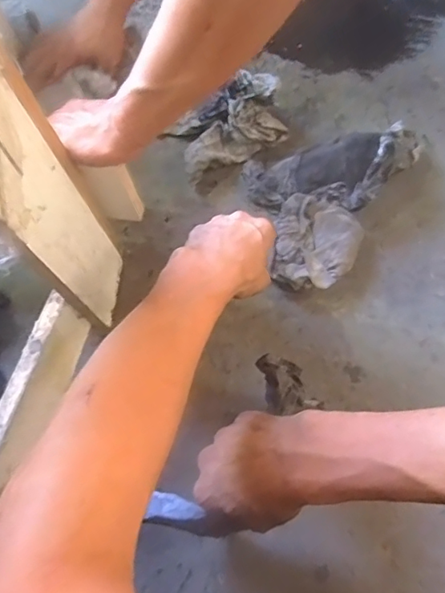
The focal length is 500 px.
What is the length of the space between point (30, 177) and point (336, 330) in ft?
1.263

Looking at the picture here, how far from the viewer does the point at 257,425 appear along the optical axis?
1.204ft

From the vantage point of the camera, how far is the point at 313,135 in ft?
2.312

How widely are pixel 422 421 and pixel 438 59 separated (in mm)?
659

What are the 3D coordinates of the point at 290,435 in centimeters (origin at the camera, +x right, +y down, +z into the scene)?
(4.6, 9.3, 33.3)

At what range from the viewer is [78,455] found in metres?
0.224

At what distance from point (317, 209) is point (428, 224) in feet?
0.526

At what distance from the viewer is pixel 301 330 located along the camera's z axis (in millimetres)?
628

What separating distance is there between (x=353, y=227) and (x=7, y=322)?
1.485 ft

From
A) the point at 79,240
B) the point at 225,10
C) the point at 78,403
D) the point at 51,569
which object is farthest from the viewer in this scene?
the point at 79,240

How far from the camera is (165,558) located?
560mm

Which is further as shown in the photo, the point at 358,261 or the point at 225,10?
the point at 358,261

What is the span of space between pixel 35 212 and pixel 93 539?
0.315m

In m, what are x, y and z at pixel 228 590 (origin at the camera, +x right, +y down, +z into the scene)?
(0.007, 0.310, 0.532)

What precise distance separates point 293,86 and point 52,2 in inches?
16.96

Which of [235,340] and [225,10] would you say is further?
[235,340]

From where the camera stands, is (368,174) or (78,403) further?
(368,174)

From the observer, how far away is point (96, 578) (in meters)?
0.189

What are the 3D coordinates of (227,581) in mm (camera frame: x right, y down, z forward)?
(6, 301, 533)

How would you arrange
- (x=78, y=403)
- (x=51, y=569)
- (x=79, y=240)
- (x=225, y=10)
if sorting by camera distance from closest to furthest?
(x=51, y=569) → (x=78, y=403) → (x=225, y=10) → (x=79, y=240)

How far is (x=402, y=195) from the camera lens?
66.5cm

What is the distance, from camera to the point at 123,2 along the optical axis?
0.662m

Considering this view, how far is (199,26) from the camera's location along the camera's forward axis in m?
0.377
